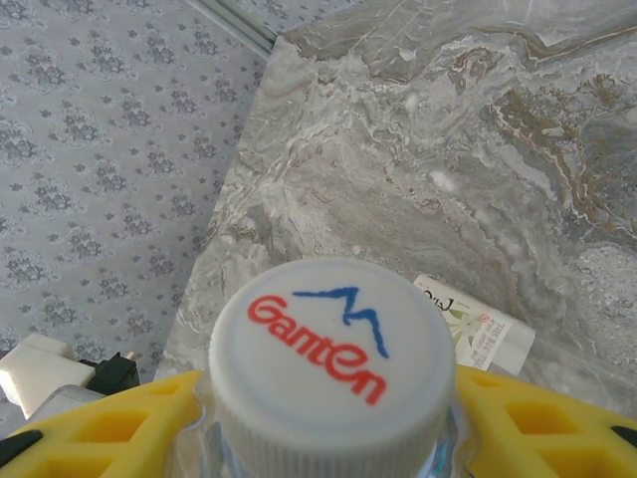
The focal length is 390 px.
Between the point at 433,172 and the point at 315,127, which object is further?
the point at 315,127

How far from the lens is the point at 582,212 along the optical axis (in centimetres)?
27.3

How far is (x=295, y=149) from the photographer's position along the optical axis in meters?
0.56

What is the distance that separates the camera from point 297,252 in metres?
0.49

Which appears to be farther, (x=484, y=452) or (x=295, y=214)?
(x=295, y=214)

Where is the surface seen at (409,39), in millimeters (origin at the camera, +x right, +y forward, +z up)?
(105, 452, 234)

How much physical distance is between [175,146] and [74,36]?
21.1 cm

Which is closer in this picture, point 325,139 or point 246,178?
point 325,139

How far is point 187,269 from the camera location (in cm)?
74.4

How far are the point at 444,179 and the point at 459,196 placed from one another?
2.5cm

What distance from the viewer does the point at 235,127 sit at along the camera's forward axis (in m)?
0.76

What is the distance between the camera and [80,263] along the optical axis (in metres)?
0.62

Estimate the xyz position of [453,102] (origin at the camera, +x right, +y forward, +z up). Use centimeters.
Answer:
(13.2, 38.2, 13.6)

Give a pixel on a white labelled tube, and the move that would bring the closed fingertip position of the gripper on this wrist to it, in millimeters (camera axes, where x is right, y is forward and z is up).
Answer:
[477,334], offset (102, 159, -26)

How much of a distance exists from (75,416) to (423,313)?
2.62 inches

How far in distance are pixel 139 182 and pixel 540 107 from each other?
600mm

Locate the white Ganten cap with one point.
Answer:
(328,349)

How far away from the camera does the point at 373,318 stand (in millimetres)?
75

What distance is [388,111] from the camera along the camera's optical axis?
1.456ft
